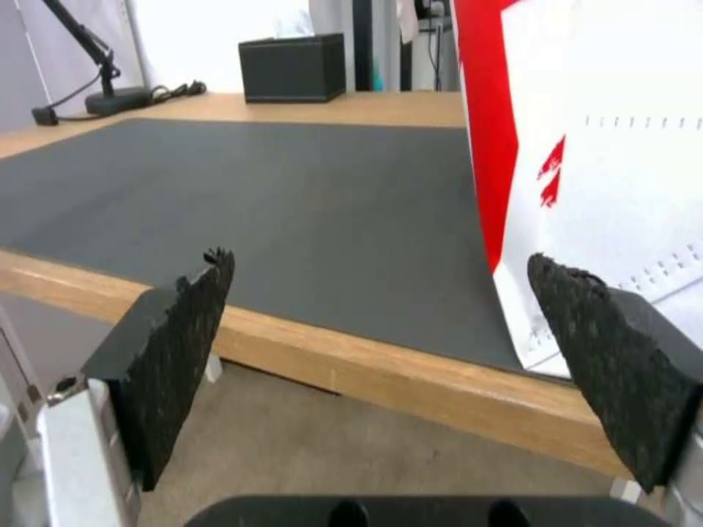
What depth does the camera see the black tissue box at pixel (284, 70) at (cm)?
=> Maybe 73.1 cm.
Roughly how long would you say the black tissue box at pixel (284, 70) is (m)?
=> Looks like 0.220 m.
